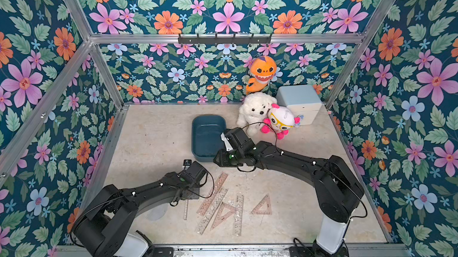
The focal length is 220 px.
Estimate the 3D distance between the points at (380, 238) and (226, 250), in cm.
56.7
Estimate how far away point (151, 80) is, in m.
1.15
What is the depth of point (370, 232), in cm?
81.0
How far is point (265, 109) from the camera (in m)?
0.99
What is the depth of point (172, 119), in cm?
116.3
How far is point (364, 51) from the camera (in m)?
0.98
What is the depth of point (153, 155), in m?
1.02
